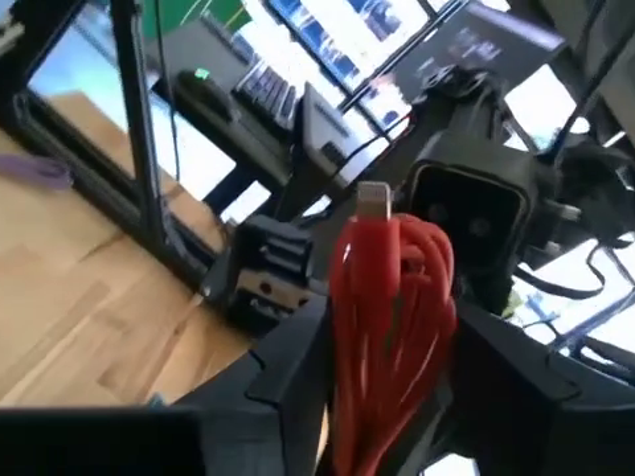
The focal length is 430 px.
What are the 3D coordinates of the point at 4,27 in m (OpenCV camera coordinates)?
(-0.298, -0.202, 0.431)

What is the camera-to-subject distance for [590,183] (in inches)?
8.10

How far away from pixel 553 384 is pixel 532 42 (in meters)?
1.026

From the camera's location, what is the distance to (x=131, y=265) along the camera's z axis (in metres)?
0.499

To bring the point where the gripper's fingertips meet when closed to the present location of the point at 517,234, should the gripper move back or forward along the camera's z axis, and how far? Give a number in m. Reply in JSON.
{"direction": "forward", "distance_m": 0.058}

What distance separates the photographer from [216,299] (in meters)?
0.546

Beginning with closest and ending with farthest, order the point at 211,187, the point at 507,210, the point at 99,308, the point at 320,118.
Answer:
the point at 507,210, the point at 99,308, the point at 211,187, the point at 320,118

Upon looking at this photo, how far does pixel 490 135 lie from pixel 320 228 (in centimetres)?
20.3

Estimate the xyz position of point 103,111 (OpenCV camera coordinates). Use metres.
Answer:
(-0.303, -0.180, 0.633)

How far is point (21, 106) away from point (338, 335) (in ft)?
1.766

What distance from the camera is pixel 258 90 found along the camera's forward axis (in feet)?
3.276

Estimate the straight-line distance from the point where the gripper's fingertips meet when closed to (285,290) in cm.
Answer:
9.1

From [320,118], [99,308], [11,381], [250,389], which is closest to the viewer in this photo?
[250,389]

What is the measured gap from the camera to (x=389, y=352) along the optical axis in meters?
0.090

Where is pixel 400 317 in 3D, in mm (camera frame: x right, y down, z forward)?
(18, 17, 89)

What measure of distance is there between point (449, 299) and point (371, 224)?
24mm

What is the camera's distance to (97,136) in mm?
582

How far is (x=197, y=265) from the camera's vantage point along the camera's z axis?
1.823ft

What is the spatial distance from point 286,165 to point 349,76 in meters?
2.521

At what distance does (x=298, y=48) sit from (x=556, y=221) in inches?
128.55

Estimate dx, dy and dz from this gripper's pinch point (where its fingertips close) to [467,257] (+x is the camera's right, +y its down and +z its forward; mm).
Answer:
(45, -10, 71)

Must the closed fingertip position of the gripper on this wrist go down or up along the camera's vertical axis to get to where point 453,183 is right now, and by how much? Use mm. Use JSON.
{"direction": "up", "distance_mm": 40}

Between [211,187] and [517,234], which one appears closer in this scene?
[517,234]

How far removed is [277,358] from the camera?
71 millimetres

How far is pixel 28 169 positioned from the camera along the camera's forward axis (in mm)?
467

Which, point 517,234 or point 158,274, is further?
point 158,274
